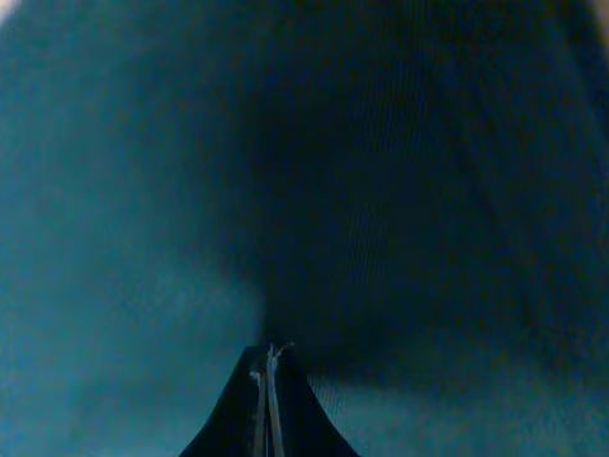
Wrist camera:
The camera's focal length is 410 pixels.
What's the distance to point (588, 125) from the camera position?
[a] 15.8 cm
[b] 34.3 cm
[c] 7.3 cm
c

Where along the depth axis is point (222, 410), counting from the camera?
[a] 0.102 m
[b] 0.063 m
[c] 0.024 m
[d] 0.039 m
b

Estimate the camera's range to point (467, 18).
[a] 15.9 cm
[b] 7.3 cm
b

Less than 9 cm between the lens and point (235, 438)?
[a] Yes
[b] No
a

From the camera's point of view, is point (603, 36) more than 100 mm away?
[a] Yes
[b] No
b

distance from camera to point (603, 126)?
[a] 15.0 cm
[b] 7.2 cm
b

